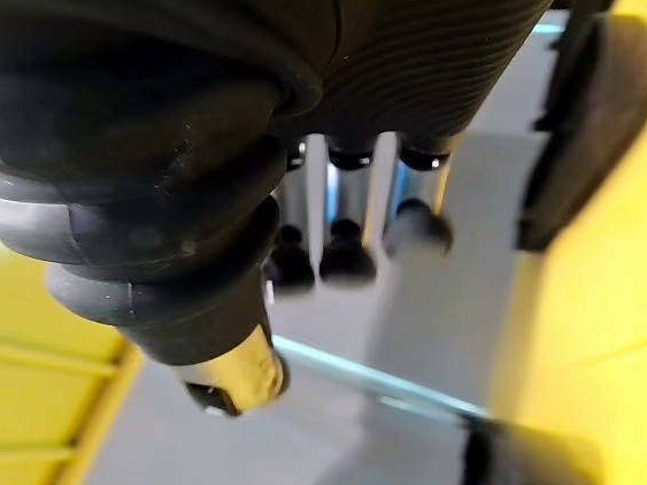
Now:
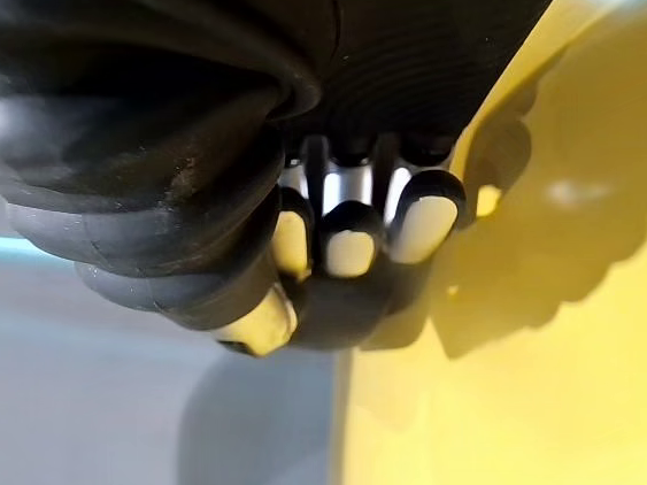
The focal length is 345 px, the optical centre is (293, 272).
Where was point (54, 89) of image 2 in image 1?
on the gripper
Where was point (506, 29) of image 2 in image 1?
on the gripper
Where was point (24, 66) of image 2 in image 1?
on the gripper
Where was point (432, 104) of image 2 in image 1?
on the gripper
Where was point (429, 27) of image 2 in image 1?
on the gripper
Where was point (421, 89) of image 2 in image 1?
on the gripper
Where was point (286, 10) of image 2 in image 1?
on the gripper
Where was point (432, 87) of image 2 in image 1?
on the gripper
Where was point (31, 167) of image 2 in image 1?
on the gripper
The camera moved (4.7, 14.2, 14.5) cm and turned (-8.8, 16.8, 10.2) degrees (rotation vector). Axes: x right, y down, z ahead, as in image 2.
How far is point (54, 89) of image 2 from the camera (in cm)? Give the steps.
In image 1: it moves with the camera, so can't triangulate
Depth by eye ≈ 4.3 cm
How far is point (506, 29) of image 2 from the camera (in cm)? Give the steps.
In image 1: it moves with the camera, so can't triangulate
Depth by eye ≈ 7.0 cm
